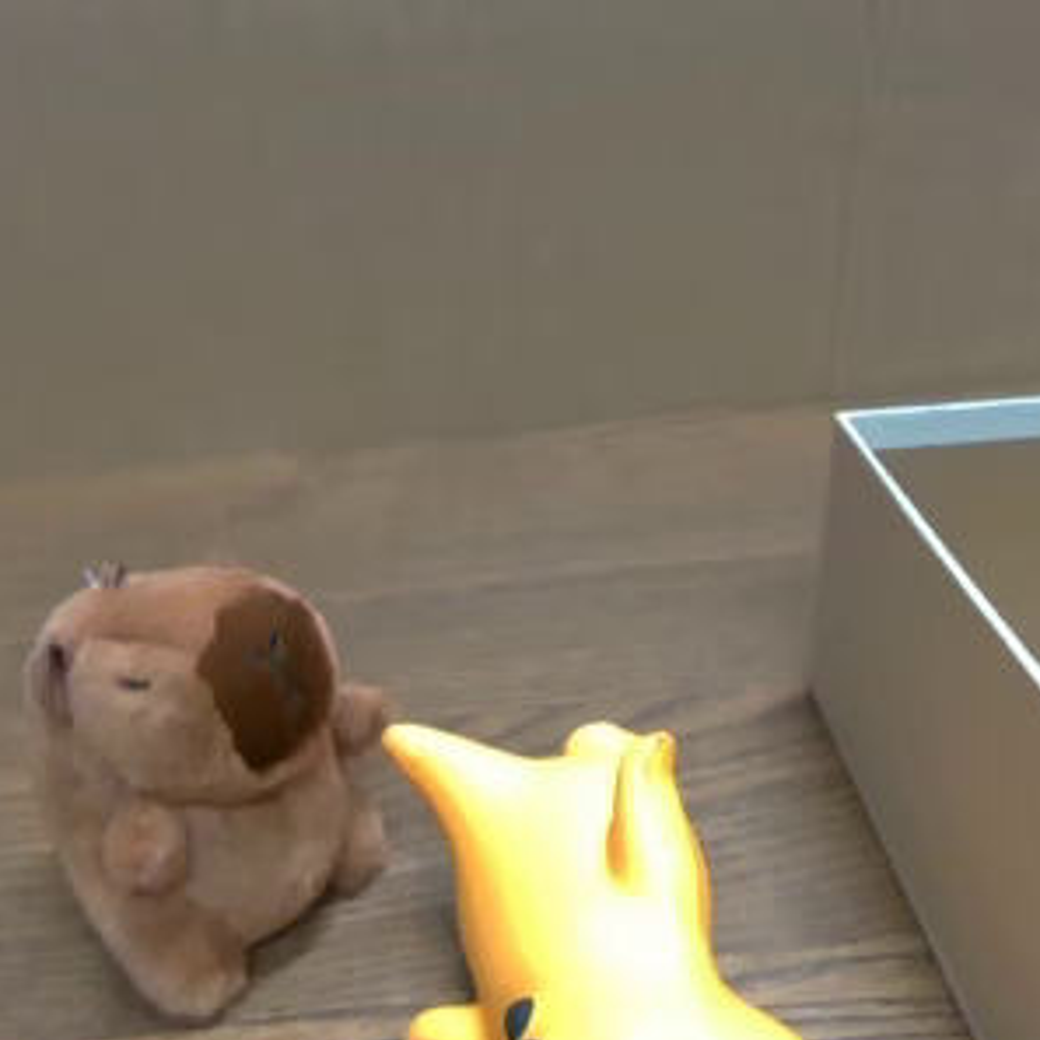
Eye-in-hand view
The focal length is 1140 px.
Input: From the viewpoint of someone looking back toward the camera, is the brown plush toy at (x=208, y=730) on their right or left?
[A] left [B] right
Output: [B]
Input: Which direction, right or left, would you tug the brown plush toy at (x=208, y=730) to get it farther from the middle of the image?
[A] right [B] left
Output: [B]
